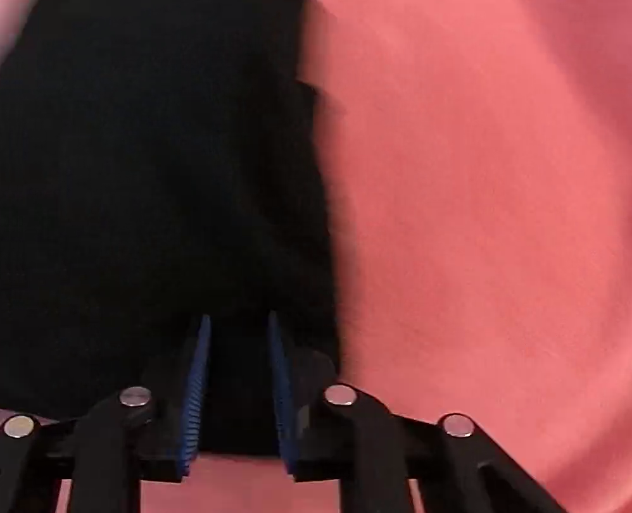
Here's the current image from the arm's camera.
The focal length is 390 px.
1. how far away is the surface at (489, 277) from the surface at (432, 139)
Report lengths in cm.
6.2cm
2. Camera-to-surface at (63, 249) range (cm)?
13.0cm
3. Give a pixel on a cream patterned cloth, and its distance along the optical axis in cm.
No cream patterned cloth in this image
